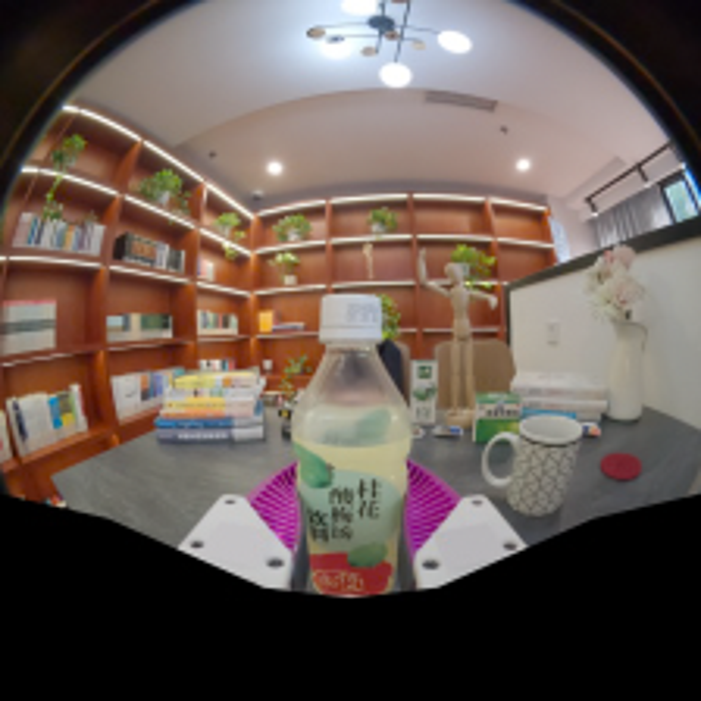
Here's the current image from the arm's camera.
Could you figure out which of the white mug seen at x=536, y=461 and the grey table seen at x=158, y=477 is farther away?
grey table
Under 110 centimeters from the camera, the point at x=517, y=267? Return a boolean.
False
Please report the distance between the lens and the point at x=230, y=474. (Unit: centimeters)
33.2
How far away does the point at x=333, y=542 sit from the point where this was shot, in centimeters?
9.9
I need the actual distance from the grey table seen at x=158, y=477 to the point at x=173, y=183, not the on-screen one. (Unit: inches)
74.7
